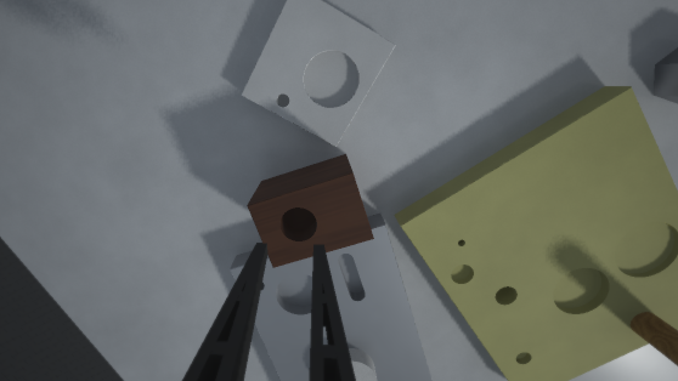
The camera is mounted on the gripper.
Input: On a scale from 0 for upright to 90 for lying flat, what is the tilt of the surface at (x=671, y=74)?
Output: 0 deg
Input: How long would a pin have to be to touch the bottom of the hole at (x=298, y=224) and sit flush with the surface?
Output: 1.5 cm
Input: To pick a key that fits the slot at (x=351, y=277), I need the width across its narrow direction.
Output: 1.0 cm
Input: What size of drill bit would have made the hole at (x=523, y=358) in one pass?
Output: 1.1 cm
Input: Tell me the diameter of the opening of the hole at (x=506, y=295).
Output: 1.5 cm
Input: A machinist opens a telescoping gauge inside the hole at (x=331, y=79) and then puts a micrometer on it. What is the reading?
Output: 3.3 cm
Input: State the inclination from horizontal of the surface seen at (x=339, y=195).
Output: 0 deg
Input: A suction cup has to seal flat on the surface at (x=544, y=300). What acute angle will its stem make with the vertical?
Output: 0 deg
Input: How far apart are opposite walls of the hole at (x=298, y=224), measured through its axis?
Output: 2.0 cm
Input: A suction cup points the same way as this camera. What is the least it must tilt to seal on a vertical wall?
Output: 70 deg
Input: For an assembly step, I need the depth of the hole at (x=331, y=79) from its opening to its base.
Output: 0.5 cm
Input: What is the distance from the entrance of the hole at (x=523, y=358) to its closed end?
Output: 0.5 cm
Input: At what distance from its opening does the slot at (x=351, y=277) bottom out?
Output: 0.8 cm
